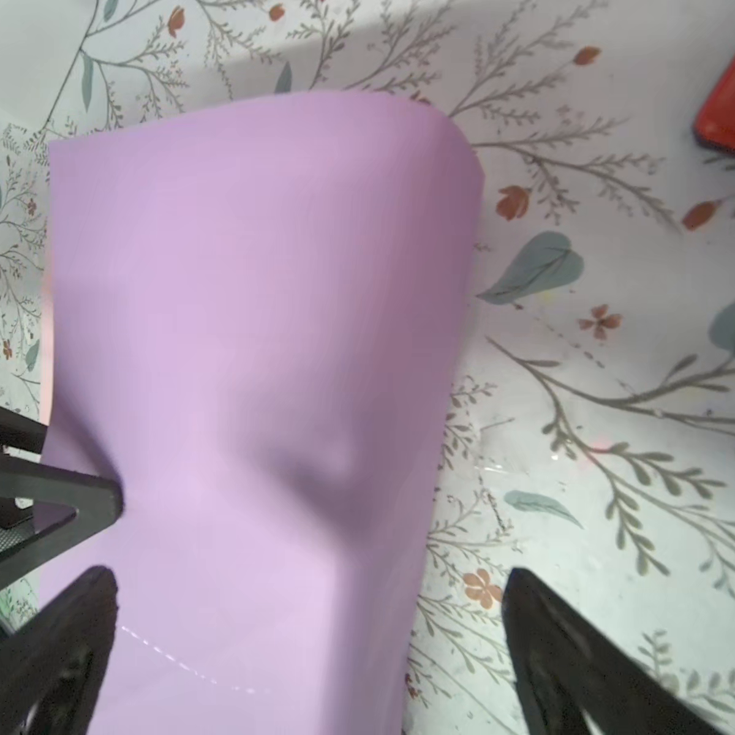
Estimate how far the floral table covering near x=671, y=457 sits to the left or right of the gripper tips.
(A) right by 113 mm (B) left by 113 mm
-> (A)
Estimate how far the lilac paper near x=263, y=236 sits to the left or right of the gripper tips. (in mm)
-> left by 15 mm
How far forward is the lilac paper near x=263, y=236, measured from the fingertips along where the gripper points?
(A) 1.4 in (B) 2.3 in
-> (B)
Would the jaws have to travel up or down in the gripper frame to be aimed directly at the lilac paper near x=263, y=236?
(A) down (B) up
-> (B)
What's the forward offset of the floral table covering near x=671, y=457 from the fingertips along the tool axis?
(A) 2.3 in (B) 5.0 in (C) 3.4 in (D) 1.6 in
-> (D)
